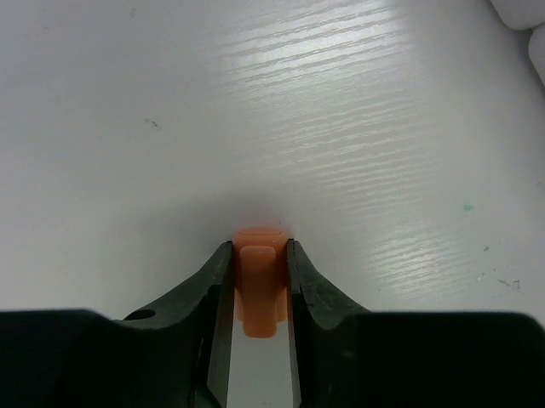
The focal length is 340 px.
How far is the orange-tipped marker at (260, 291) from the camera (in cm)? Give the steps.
Real span ~ 4.6 cm
Endpoints: (260, 228), (260, 337)
Span in the image = 337 - 228 = 109 px
Distance = focal length * real span / span in the image = 340 * 4.6 / 109 = 14.3 cm
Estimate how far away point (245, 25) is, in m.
0.13
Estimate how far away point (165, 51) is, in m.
0.14
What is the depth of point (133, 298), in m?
0.16
